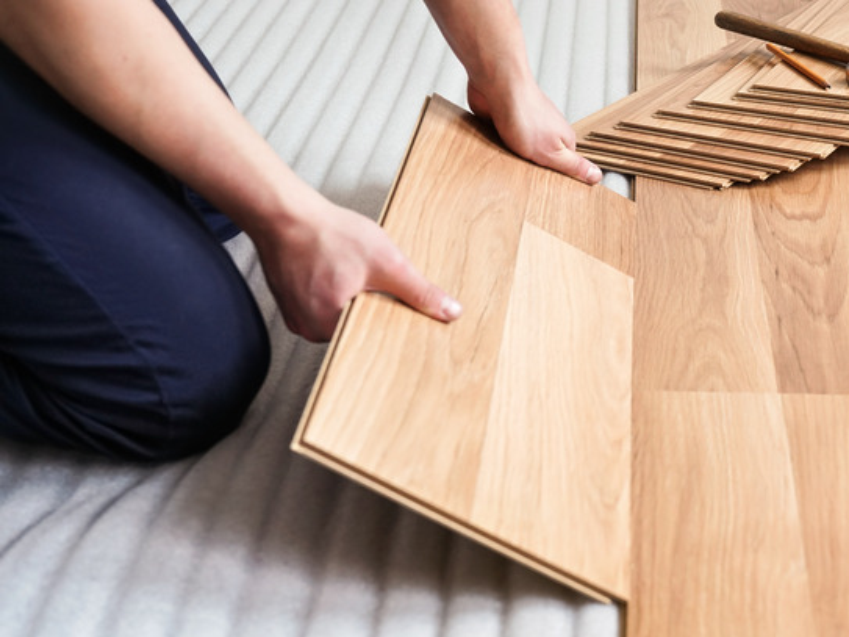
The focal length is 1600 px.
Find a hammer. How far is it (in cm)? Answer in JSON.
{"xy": [834, 50], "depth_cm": 202.3}
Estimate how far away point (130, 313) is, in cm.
135.7
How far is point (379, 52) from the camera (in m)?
2.225
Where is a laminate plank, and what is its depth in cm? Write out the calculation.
Position in the image: (494, 360)
Endpoints: (462, 111), (518, 557)
Size in the image = √((518 - 462)² + (557 - 111)²) = 450 px
Physical size ≈ 39.7 cm
Depth = focal length × physical size / size in the image = 1600 × 39.7 / 450 = 141.2 cm
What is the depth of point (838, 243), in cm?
176.4
